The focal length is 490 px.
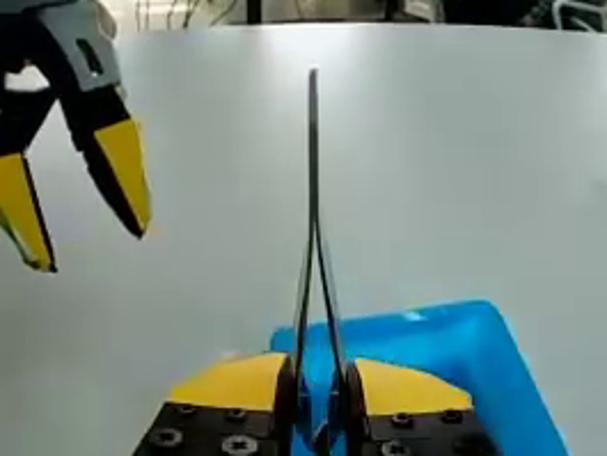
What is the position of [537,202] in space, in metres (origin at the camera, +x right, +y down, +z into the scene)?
(0.207, -0.016, 0.395)

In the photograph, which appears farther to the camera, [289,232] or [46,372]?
[289,232]

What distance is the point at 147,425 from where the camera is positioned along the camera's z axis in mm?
245

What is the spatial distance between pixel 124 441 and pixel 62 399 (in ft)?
0.155

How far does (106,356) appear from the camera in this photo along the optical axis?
27.7cm

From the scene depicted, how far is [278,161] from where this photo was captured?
436 mm

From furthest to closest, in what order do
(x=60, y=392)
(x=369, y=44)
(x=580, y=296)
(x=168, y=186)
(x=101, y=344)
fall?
(x=369, y=44) → (x=168, y=186) → (x=580, y=296) → (x=101, y=344) → (x=60, y=392)

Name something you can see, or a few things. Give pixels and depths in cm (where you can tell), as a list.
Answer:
- container [470, 372]: 26.2 cm
- tweezers [314, 202]

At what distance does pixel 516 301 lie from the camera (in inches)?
12.42

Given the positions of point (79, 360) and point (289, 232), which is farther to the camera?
point (289, 232)

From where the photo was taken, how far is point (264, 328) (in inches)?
11.85

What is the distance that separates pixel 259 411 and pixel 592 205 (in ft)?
1.345

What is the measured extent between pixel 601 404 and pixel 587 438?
2.8 cm

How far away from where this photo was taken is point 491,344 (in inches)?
9.61

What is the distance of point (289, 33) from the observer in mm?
696

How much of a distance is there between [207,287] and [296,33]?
0.506m

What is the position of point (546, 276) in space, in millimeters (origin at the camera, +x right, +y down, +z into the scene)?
(180, 42, 330)

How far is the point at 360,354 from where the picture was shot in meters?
0.252
